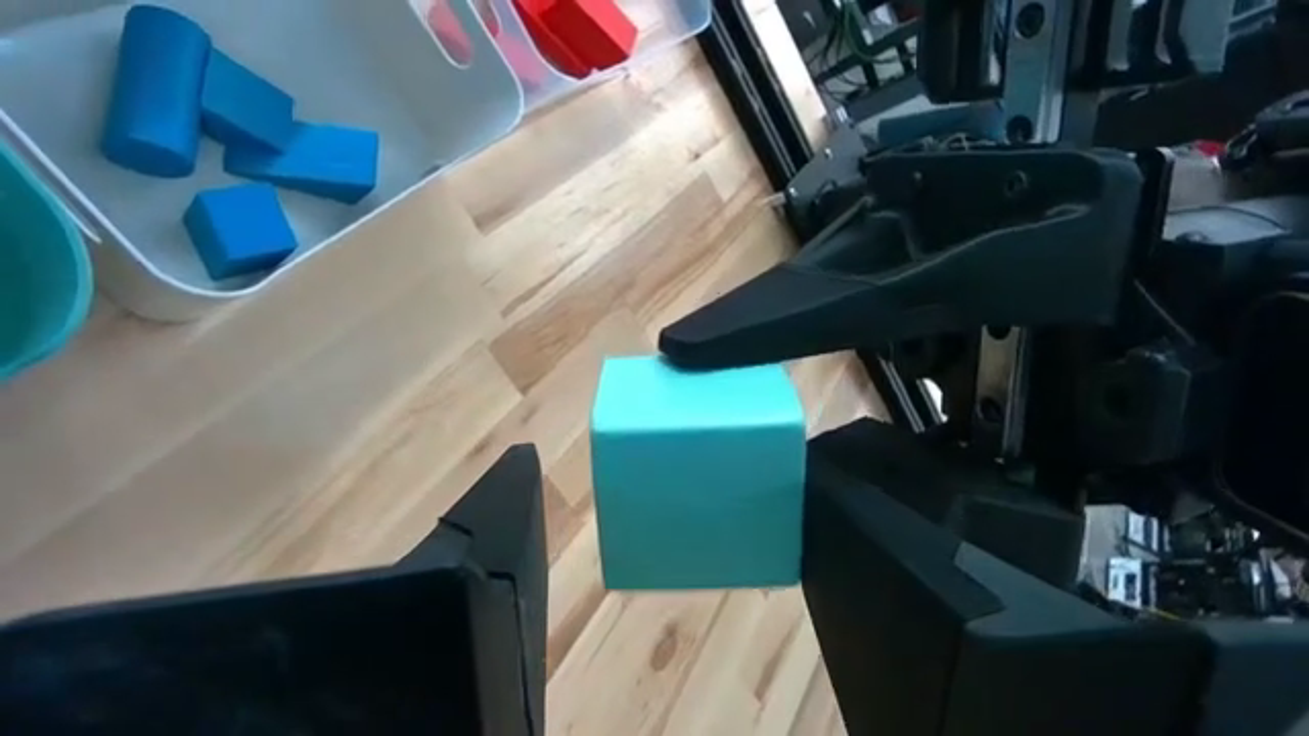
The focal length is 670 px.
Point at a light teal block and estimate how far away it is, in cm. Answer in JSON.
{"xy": [698, 432], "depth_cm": 10.0}
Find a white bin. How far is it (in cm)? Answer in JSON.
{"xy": [348, 52], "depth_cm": 35.6}
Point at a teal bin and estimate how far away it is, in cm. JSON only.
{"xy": [48, 287], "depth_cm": 21.5}
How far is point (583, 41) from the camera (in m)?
0.45
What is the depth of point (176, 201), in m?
0.29
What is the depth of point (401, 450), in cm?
34.7
